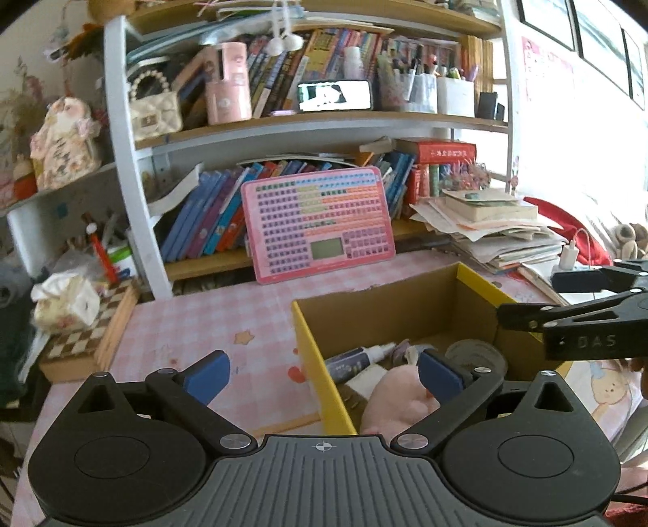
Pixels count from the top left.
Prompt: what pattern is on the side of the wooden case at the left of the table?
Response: checkerboard squares

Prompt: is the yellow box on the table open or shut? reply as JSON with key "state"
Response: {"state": "open"}

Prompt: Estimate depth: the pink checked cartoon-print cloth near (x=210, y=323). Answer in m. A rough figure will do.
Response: 0.50 meters.

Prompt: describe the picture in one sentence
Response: A black gripper reaches over a cluttered table with a pink checked cloth, a yellow box of odds and ends and a pink toy keyboard, in front of shelves packed with books.

